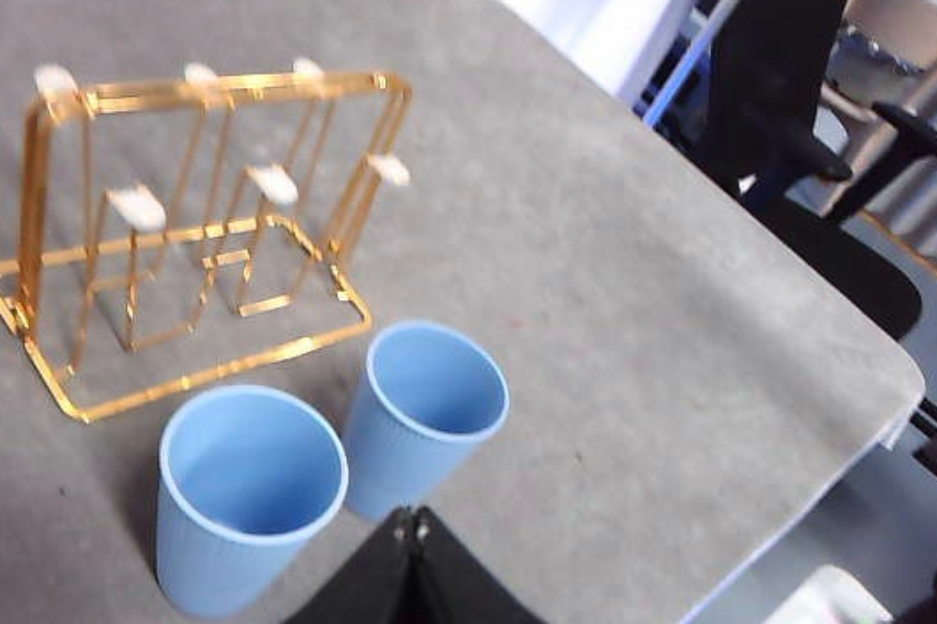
### What distance is the blue cup at column 253, row 464 from the robot's fingertips? Report lengths in metres. Number only.
0.292

